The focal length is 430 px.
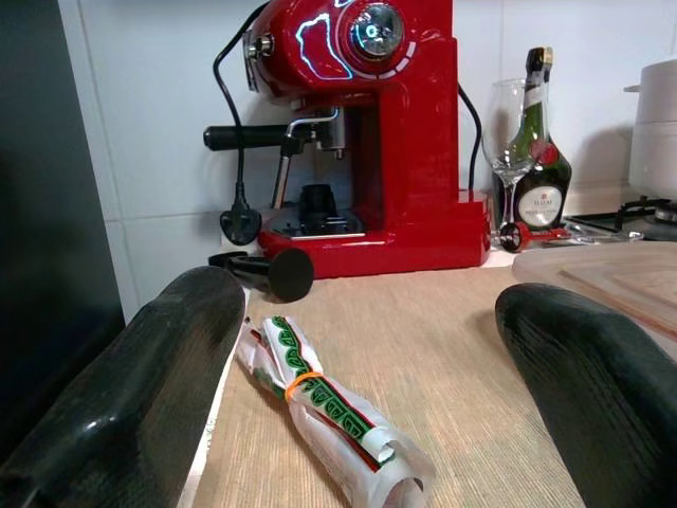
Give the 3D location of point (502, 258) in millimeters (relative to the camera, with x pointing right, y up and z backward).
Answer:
(188, -3, -501)

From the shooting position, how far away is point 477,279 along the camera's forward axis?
424mm

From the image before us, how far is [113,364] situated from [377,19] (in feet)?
1.380

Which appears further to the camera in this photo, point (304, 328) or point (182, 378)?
point (304, 328)

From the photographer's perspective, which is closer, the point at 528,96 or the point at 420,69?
the point at 420,69

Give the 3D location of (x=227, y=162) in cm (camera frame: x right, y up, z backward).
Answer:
(-16.6, 13.7, -63.1)

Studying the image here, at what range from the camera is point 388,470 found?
155 millimetres

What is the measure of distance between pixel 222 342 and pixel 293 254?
1.035ft

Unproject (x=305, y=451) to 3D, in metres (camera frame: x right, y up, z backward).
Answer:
(-0.017, -0.090, -0.198)

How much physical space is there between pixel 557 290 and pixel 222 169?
60.2cm

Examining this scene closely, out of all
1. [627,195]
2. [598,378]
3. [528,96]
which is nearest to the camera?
[598,378]

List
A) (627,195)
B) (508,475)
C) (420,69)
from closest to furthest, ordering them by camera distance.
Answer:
(508,475) < (420,69) < (627,195)

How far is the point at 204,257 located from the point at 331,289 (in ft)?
1.044

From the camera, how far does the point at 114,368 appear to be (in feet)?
0.203

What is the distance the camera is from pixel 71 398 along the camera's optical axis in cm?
5.8

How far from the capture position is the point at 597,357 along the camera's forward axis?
69 mm

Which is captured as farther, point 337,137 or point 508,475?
point 337,137

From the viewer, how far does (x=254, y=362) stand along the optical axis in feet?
0.820

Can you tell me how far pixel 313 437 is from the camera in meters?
0.185

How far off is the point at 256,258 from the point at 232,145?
0.171 metres

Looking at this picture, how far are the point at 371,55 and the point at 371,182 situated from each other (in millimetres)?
140

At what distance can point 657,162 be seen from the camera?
539mm

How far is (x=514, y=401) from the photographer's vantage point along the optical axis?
0.746ft
